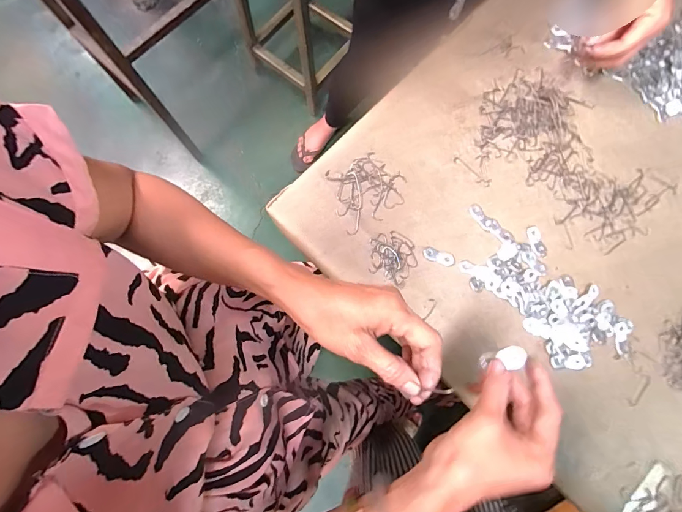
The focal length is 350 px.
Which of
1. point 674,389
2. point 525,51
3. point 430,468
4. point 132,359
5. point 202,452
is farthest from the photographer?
point 525,51

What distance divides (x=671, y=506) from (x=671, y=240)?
305 mm

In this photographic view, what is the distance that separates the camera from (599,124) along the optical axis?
0.484 meters

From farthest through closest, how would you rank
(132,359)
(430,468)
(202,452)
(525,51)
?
(525,51) > (202,452) > (430,468) > (132,359)

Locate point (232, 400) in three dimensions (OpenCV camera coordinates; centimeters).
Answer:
(-10.9, 14.4, 35.5)

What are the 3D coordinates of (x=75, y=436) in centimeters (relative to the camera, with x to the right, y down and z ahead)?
(-14.3, 9.7, 19.2)

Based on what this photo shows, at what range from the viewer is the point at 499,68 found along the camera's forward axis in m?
0.500

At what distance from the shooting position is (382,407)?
807 mm

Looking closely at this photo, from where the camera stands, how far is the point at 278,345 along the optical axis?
1.601ft

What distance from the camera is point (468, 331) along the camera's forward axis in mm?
427

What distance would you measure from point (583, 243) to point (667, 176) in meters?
0.153

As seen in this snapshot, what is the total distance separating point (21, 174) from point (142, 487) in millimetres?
214

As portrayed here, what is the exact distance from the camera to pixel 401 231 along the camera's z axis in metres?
0.449

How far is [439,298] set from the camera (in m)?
0.431

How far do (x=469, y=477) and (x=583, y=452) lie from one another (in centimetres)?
23.3

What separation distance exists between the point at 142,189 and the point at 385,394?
0.743m

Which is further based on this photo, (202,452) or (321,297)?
(202,452)

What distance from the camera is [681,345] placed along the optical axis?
419 millimetres

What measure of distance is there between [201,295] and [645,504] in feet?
1.752

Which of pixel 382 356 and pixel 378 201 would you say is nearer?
pixel 382 356

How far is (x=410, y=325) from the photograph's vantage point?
251 mm

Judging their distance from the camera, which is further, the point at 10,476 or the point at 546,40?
the point at 546,40

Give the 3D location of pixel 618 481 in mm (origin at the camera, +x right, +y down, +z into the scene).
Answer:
(302, 245, 386)
